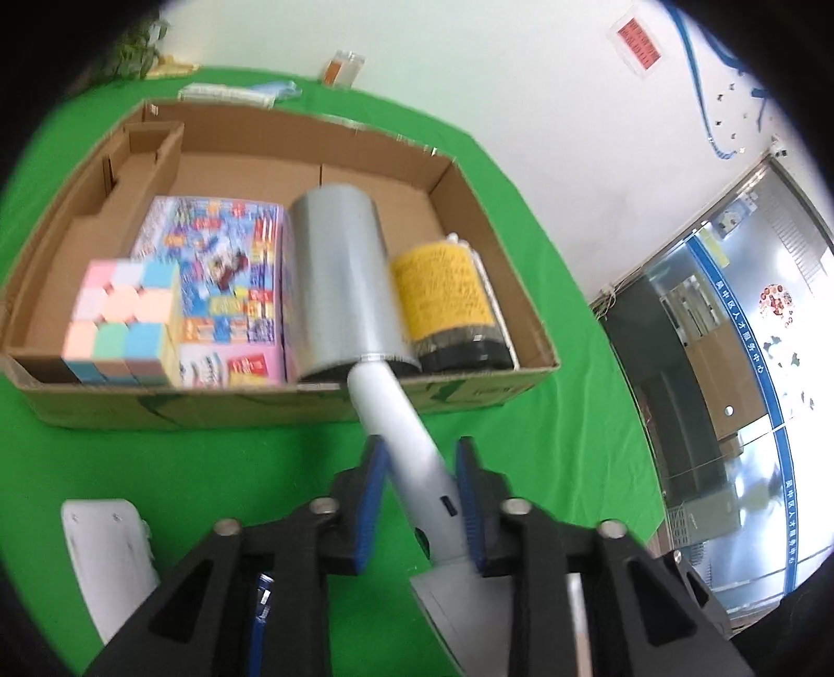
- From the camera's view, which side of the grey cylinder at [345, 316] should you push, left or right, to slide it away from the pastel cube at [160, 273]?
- left
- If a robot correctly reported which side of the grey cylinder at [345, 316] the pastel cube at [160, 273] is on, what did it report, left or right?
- left
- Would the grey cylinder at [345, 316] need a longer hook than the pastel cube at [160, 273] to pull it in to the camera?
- yes
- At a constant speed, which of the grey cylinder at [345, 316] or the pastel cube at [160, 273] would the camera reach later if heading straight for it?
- the grey cylinder
